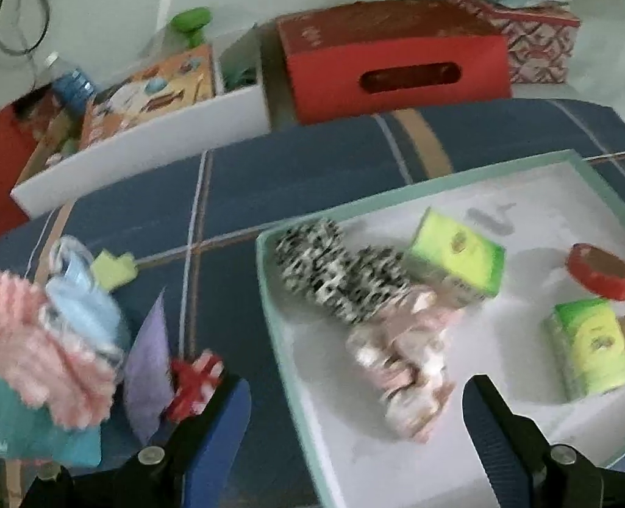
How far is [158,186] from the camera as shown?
404 mm

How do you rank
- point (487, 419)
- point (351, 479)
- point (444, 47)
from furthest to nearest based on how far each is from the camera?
point (444, 47)
point (351, 479)
point (487, 419)

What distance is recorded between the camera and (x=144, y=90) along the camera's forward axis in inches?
20.24

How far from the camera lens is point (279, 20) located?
1.953 ft

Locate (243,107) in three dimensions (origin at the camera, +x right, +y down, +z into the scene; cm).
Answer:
(-8.9, -18.5, 44.3)

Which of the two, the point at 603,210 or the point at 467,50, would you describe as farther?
the point at 467,50

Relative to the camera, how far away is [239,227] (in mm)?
334

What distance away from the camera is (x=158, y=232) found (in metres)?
0.353

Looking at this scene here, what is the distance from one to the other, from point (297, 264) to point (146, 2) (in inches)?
25.90

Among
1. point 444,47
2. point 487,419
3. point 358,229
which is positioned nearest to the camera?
point 487,419

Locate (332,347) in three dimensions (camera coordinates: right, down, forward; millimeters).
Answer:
(13, 63, 245)

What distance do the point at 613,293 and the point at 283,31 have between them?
22.94 inches

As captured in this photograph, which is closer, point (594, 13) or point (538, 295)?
point (538, 295)

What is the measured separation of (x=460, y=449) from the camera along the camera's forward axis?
7.42 inches

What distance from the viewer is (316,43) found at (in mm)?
478

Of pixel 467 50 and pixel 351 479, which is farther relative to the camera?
pixel 467 50

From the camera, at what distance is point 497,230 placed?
27.8cm

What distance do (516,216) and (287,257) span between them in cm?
19.5

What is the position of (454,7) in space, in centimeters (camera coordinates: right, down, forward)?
(25.0, -47.6, 55.9)

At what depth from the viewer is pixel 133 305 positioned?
30.3 cm

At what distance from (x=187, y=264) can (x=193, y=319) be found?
5.7 centimetres

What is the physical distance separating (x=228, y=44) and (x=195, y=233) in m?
0.499

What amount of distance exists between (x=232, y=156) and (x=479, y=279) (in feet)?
0.981
